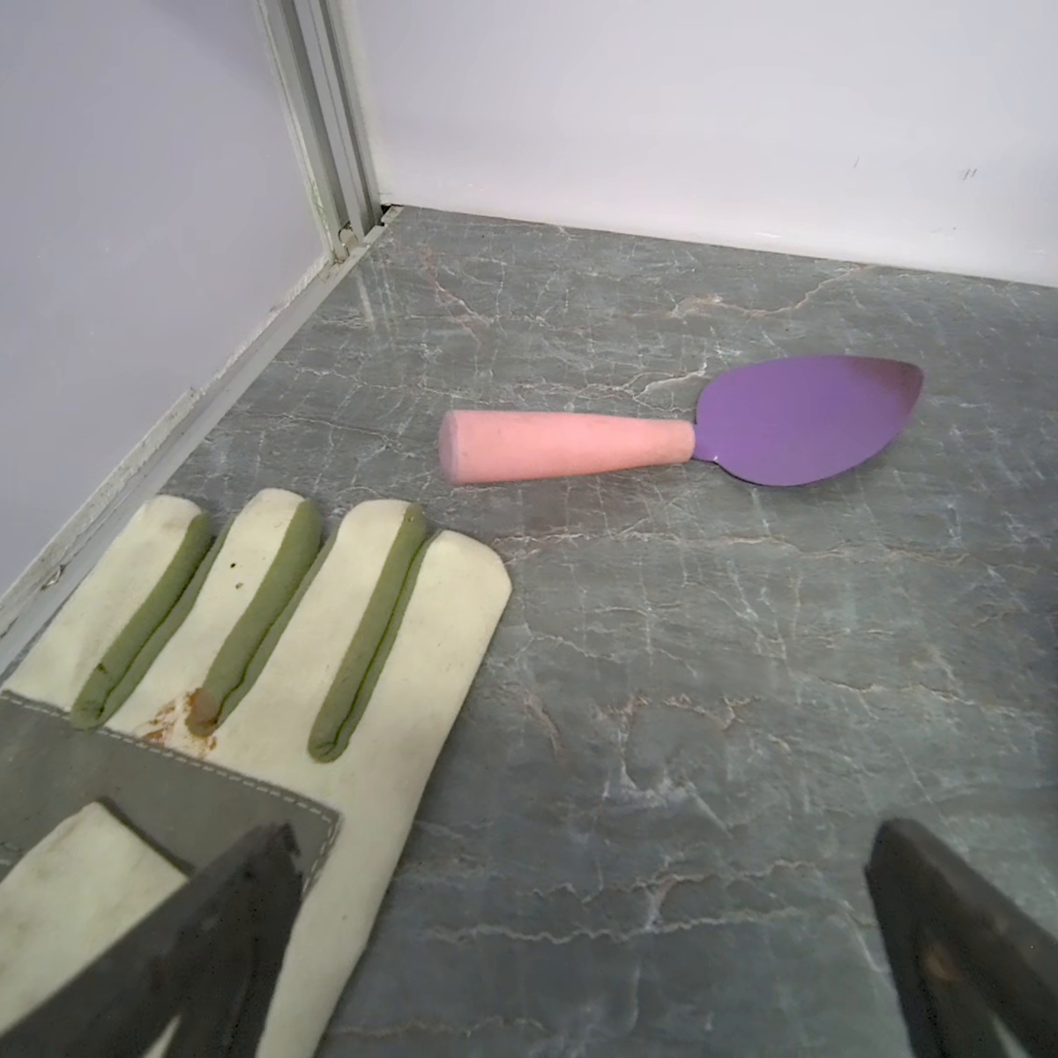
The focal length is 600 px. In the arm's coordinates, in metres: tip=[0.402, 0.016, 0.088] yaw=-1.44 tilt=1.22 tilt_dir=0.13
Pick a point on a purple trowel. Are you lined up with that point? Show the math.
Purple trowel: at (680, 439)
Spot straight below the gripper: (565, 950)
Gap right in the picture ≈ 0.047 m
Gap up in the picture ≈ 0.163 m
Picture right, in the arm's axes = (cos(yaw), sin(yaw)) = (cos(-1.44), sin(-1.44)) = (0.130, -0.991)
Picture up, in the arm's axes = (-sin(yaw), cos(yaw)) = (0.991, 0.130)
Move = gap right × picture right + gap up × picture up = 0.047 × (0.130, -0.991) + 0.163 × (0.991, 0.130) = (0.168, -0.025) m
Goal = tip + move = (0.402, 0.016) + (0.168, -0.025) = (0.570, -0.009) m
Distance to move = √(0.168² + (-0.025)²) = 0.170 m
Lined up (within 0.02 m)? 0.170 ≥ 0.02, so no
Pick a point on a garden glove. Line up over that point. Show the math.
Garden glove: at (267, 678)
Spot straight below the gripper: (565, 950)
Gap right in the picture ≈ -0.094 m
Gap up in the picture ≈ 0.065 m
Picture right, in the arm's axes = (cos(yaw), sin(yaw)) = (cos(-1.44), sin(-1.44)) = (0.130, -0.991)
Picture up, in the arm's axes = (-sin(yaw), cos(yaw)) = (0.991, 0.130)
Move = gap right × picture right + gap up × picture up = -0.094 × (0.130, -0.991) + 0.065 × (0.991, 0.130) = (0.052, 0.102) m
Goal = tip + move = (0.402, 0.016) + (0.052, 0.102) = (0.454, 0.118) m
Distance to move = √(0.052² + 0.102²) = 0.114 m
Lined up to begin with (within 0.02 m)? 0.114 ≥ 0.02, so no
